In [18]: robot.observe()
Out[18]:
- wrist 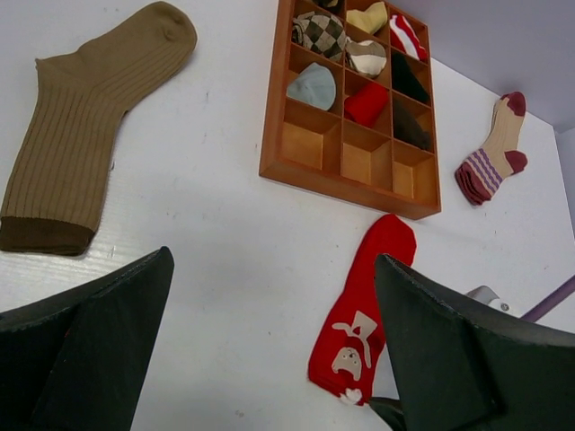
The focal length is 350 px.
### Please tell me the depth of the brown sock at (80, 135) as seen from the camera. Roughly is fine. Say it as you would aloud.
thirteen inches

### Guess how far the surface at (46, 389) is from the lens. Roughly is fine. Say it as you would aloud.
three inches

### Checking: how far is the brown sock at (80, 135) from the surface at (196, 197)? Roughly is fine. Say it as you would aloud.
five inches

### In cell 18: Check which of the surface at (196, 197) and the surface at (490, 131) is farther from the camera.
the surface at (490, 131)

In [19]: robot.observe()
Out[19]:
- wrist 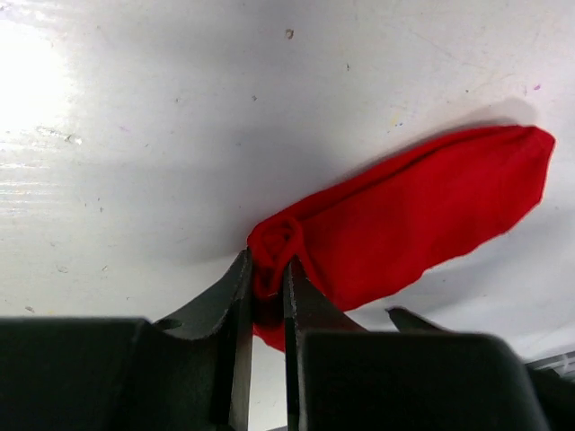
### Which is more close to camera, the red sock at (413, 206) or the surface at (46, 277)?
the surface at (46, 277)

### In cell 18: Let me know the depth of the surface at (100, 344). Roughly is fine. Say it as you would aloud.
four inches

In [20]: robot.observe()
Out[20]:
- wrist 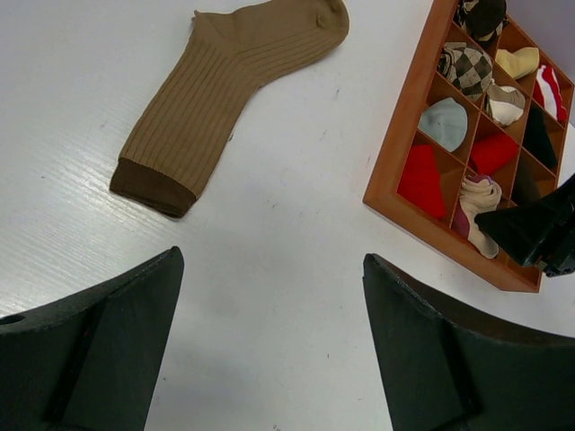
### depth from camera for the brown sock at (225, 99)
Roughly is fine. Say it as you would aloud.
thirteen inches

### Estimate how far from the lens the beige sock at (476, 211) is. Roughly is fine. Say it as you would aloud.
sixteen inches

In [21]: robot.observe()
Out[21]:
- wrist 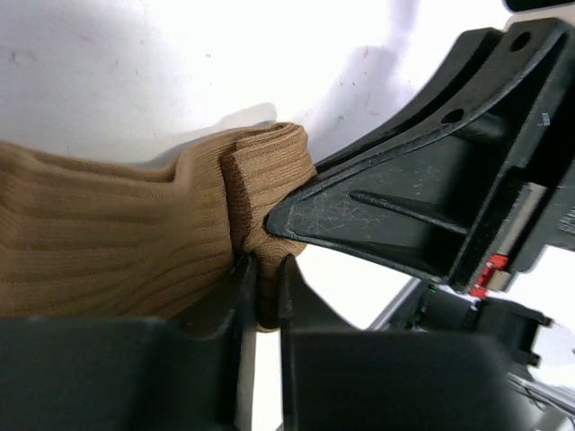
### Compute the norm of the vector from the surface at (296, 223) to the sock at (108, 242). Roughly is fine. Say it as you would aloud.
three inches

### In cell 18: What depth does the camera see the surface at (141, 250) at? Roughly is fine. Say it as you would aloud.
fourteen inches

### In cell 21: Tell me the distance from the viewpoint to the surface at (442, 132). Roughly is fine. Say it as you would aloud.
five inches

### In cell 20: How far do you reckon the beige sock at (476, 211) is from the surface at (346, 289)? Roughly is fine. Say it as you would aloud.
seven inches

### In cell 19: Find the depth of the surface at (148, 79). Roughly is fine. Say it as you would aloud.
four inches

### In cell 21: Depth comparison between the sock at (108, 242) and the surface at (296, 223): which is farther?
the surface at (296, 223)

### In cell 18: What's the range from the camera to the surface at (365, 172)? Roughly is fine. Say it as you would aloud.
twenty inches

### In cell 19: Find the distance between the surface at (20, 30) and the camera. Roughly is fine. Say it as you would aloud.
four inches

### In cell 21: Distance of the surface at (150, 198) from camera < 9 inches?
yes

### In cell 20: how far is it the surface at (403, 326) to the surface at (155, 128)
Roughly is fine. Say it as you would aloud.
eleven inches

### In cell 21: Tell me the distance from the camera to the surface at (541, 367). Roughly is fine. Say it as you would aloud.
fourteen inches

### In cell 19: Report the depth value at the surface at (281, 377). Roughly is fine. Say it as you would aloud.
nine inches

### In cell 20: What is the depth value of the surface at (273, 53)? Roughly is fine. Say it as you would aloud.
fifteen inches

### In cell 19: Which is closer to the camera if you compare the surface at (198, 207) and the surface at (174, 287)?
the surface at (198, 207)

